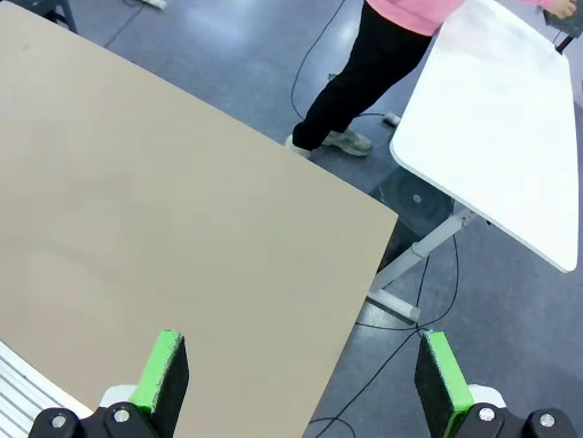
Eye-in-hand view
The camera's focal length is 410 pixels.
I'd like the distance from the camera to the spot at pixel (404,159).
3.0 feet

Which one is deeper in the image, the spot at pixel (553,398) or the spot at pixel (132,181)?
The spot at pixel (553,398)

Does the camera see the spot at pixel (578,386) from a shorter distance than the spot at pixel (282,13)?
Yes

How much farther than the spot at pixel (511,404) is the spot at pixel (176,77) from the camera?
1.2 feet

